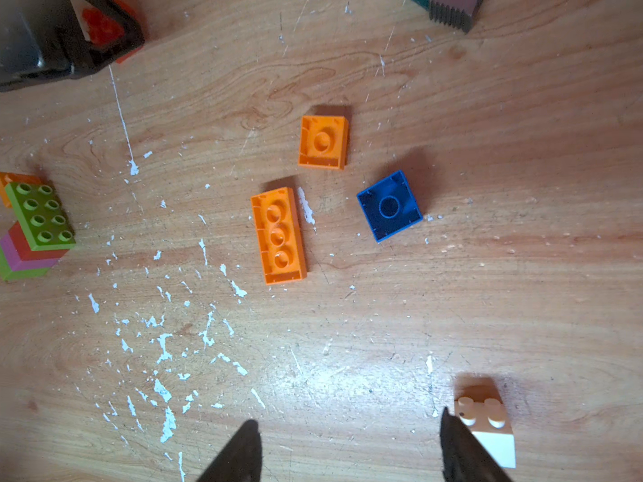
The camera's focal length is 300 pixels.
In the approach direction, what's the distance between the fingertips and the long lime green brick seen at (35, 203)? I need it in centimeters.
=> 22.0 centimeters in the pointing direction.
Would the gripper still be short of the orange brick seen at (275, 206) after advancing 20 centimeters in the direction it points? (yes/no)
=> No.
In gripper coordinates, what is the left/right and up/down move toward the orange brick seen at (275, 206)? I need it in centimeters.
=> In the gripper's own frame, pointing the fingers straight at the orange brick seen at (275, 206) calls for a shift of 5.8 centimeters to the left and 2.3 centimeters up.
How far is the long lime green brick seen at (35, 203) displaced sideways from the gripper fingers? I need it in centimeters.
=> 30.9 centimeters to the left to line up with the long lime green brick seen at (35, 203).
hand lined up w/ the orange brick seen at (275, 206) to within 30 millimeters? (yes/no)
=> No.
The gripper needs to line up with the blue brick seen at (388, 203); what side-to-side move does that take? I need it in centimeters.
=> About 2.2 centimeters to the right, I think.
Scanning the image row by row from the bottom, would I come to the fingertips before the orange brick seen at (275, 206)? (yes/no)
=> Yes.
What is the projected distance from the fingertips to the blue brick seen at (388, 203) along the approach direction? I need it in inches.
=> Something like 5.0 inches.
